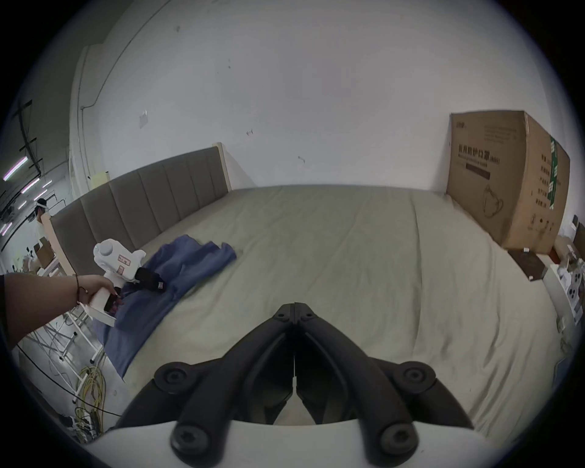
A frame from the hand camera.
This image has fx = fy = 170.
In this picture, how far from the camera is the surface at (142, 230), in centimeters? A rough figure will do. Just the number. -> 62
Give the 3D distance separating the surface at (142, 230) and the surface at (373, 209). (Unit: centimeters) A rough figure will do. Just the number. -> 103
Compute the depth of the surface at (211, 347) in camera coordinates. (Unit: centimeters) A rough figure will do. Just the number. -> 23
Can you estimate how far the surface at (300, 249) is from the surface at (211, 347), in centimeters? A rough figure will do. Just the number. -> 31
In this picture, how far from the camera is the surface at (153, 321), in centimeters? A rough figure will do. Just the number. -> 27
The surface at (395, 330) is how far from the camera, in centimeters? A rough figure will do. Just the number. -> 22
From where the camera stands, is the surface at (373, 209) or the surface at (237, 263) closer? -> surface at (237, 263)
